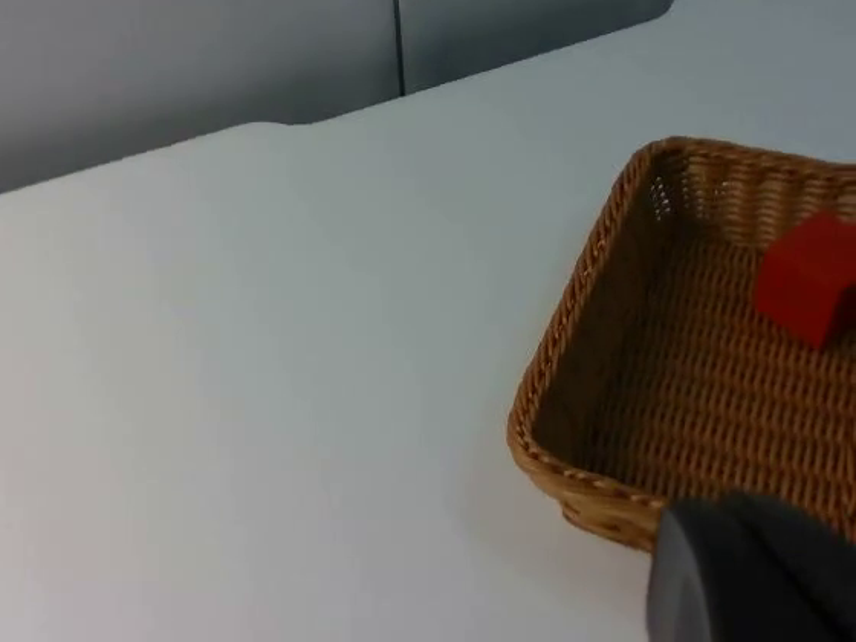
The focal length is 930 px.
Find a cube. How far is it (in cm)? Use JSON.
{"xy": [809, 277], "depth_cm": 53.5}
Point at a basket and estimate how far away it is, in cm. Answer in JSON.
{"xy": [596, 369], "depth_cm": 53.8}
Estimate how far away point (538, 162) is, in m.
0.72
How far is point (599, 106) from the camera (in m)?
0.77
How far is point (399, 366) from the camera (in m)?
0.58
